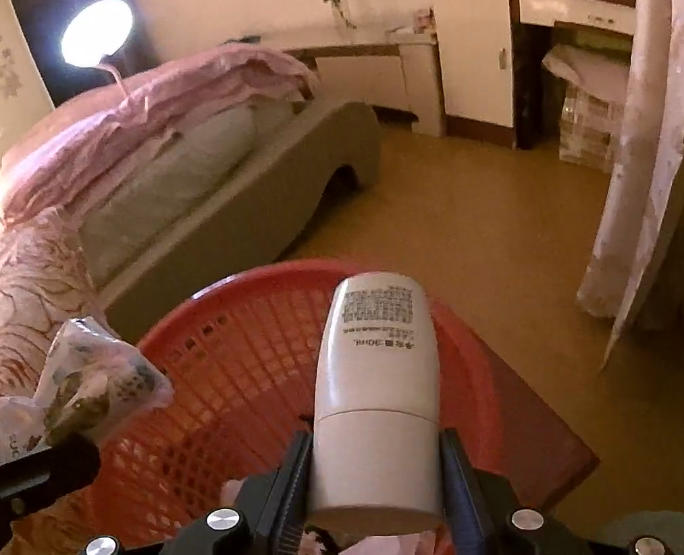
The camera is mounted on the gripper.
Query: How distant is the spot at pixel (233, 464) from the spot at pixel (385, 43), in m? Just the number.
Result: 1.564
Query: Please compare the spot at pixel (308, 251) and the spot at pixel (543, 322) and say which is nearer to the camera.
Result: spot at pixel (543, 322)
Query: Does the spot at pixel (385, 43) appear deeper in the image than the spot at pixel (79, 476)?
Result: yes
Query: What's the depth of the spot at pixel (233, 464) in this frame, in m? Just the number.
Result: 0.258
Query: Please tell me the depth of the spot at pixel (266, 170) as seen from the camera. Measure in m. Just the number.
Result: 1.022
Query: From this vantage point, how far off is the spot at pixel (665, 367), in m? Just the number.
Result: 0.633
